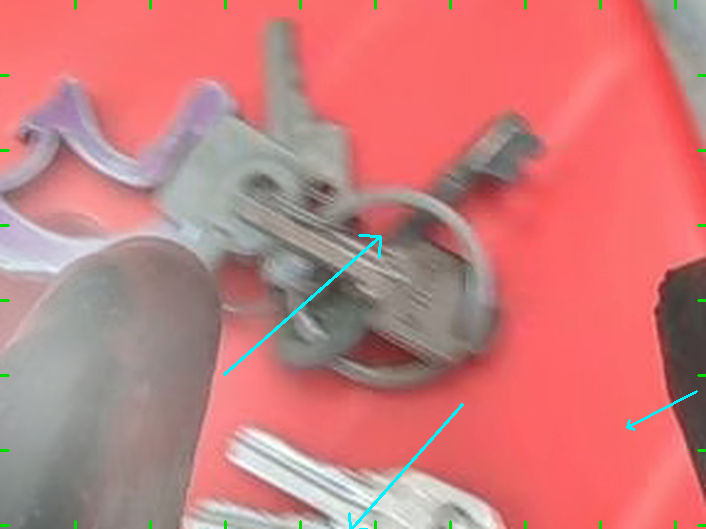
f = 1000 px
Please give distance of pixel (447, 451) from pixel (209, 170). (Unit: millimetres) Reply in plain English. Around 66 mm, point to point.
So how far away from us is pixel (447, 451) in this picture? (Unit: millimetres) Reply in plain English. The depth is 158 mm.
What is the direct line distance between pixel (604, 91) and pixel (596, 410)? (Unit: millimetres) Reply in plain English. That's roughly 65 mm.
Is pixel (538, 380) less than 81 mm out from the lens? No.
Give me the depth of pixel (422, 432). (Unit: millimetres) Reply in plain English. 160 mm.
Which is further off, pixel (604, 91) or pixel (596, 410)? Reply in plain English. The farther one is pixel (604, 91).
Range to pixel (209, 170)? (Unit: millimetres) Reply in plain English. It's 179 mm away.
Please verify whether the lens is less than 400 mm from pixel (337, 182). Yes.
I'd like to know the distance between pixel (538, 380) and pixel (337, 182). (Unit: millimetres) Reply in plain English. About 53 mm.
